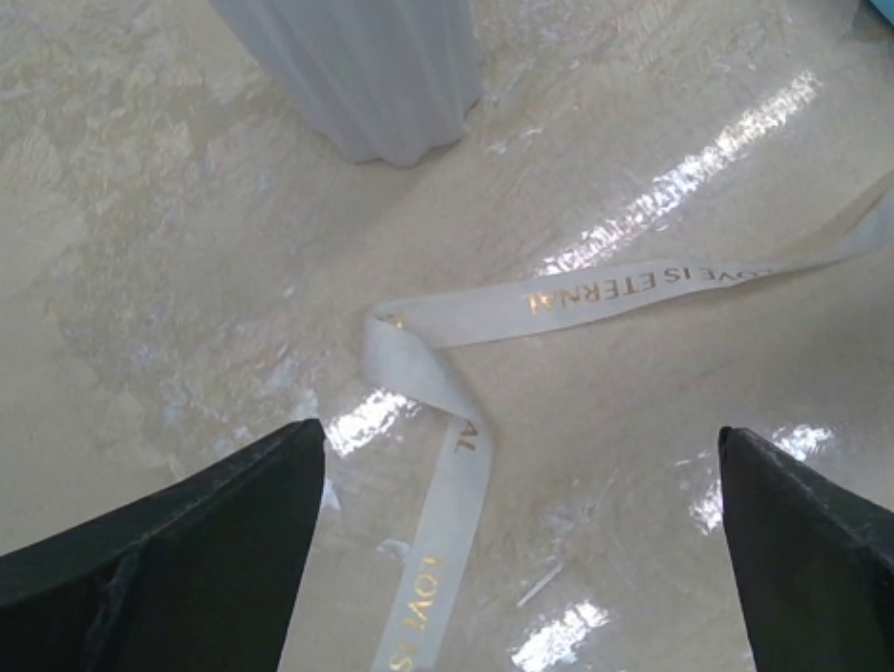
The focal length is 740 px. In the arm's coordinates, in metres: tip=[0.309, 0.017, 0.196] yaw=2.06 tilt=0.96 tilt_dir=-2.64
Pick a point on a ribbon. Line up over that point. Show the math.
Ribbon: at (409, 332)
Going straight down, the gripper lands at: (540, 424)
Gap right in the picture ≈ -0.059 m
Gap up in the picture ≈ 0.040 m
Picture right, in the arm's axes = (cos(yaw), sin(yaw)) = (cos(2.06), sin(2.06)) = (-0.470, 0.883)
Picture up, in the arm's axes = (-sin(yaw), cos(yaw)) = (-0.883, -0.470)
Move = gap right × picture right + gap up × picture up = -0.059 × (-0.470, 0.883) + 0.040 × (-0.883, -0.470) = (-0.008, -0.071) m
Target = tip + move = (0.309, 0.017) + (-0.008, -0.071) = (0.301, -0.054) m
Length of the move = √((-0.008)² + (-0.071)²) = 0.071 m
Lined up before the move (within 0.02 m)? 0.071 ≥ 0.02, so no
